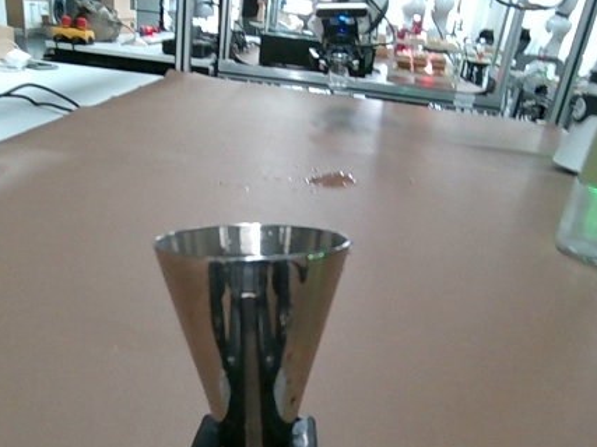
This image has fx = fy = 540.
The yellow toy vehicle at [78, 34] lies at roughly 2236 millimetres from the camera.
